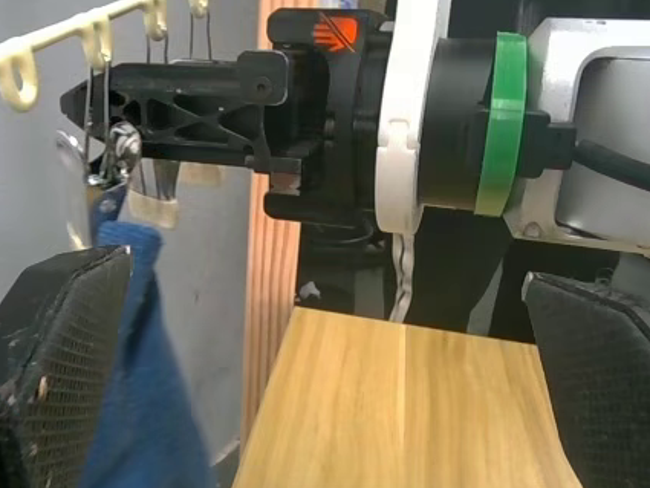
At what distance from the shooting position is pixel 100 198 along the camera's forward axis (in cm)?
15.9

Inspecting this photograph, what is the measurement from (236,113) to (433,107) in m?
0.05

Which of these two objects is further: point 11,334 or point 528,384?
point 528,384

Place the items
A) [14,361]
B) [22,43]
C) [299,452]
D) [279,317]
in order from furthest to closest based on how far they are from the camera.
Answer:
1. [279,317]
2. [299,452]
3. [22,43]
4. [14,361]

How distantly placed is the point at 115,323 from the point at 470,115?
9.9 cm

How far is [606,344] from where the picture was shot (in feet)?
0.28

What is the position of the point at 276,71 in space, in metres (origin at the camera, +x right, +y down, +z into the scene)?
(-0.012, -0.041, 0.144)

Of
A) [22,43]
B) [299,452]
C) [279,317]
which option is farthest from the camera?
[279,317]

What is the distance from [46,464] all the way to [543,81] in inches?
5.31

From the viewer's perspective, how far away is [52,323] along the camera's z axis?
0.07 meters

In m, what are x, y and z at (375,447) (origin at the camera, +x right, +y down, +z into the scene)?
(0.037, 0.153, 0.455)

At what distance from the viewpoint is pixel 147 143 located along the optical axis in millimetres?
168

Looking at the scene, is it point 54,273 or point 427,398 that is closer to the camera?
point 54,273

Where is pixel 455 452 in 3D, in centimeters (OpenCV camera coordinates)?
(9.5, 15.4, 44.9)

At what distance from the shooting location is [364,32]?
15.5cm

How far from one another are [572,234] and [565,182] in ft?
0.05

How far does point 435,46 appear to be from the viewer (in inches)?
6.10

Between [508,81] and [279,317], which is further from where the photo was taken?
[279,317]

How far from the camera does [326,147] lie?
16.4 cm

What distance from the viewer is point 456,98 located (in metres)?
0.15

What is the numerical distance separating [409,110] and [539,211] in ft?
0.15

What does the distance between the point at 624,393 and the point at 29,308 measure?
76 mm

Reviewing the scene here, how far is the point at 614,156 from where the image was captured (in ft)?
0.48
